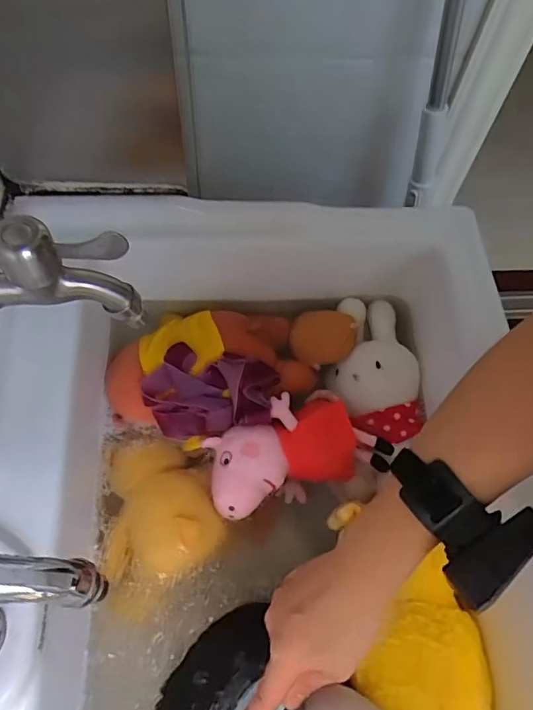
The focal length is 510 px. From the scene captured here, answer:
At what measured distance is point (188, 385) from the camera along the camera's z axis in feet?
1.690

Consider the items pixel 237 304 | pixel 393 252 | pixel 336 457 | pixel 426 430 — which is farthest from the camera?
pixel 237 304

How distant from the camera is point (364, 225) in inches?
22.40

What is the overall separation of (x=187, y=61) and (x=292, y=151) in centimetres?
24.0

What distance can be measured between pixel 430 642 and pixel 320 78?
2.125ft

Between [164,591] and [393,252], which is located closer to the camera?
[164,591]

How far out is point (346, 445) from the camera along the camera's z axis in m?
0.518

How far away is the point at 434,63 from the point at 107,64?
1.507 feet

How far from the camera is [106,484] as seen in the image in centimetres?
50.2

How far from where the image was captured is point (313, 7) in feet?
1.727

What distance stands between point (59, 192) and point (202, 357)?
22.9 centimetres

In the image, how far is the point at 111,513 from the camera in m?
0.493

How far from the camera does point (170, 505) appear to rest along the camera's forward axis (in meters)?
0.485

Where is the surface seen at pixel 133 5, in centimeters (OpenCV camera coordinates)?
(-16.6, -43.7, 63.9)

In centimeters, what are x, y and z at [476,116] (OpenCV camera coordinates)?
(32.8, -37.3, 79.7)

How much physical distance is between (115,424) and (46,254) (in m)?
0.304

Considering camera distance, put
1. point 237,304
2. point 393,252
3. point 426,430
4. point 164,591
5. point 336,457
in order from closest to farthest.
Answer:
point 426,430, point 164,591, point 336,457, point 393,252, point 237,304

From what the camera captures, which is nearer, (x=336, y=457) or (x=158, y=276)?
(x=336, y=457)

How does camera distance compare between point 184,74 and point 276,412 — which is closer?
point 276,412

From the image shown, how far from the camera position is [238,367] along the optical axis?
1.704ft

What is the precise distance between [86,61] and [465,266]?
616mm

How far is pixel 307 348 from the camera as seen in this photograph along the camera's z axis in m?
0.586

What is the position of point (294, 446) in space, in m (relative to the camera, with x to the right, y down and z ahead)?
(0.028, 0.092, 0.512)
